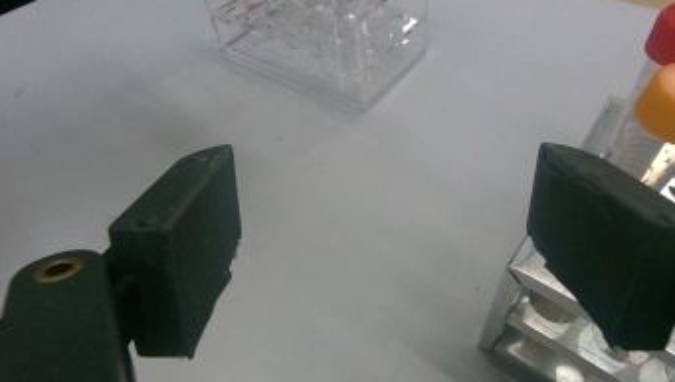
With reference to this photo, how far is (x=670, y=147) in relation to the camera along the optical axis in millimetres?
107

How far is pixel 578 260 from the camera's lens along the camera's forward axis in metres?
0.084

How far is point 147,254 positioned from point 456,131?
9.37 inches

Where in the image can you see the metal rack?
(547, 333)

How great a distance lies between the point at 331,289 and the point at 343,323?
1.9 cm

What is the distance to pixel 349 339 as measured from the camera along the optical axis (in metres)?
0.201

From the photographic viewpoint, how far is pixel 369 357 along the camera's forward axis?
195 mm

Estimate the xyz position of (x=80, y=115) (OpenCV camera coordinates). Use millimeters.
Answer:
(-194, -57, 328)

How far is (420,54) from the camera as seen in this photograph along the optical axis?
32.6 centimetres

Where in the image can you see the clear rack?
(317, 6)

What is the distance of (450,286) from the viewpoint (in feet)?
0.693

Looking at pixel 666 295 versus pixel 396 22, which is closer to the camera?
pixel 666 295

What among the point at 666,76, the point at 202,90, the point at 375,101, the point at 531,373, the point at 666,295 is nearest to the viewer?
the point at 666,295

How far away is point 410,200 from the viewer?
0.808 ft

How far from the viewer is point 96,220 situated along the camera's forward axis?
261 mm

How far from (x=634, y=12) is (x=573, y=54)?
3.31 inches

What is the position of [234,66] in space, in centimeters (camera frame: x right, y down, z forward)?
(-8.3, -10.1, 34.9)

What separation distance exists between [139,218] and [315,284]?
155 millimetres

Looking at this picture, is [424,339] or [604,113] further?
[424,339]
